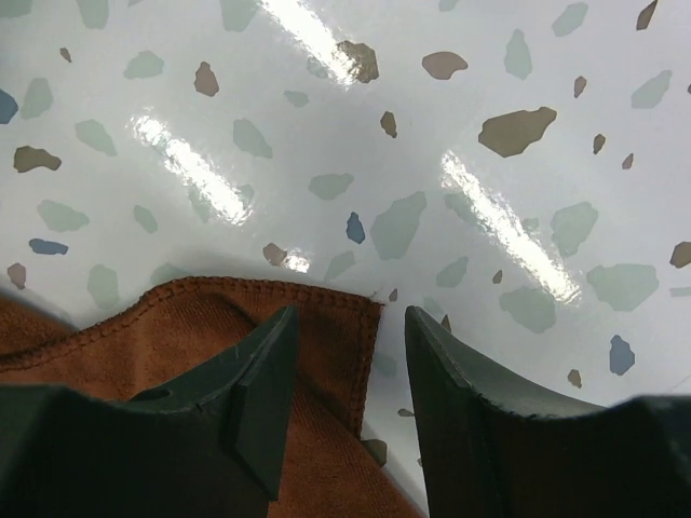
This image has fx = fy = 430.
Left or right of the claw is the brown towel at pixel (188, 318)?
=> The brown towel at pixel (188, 318)? left.
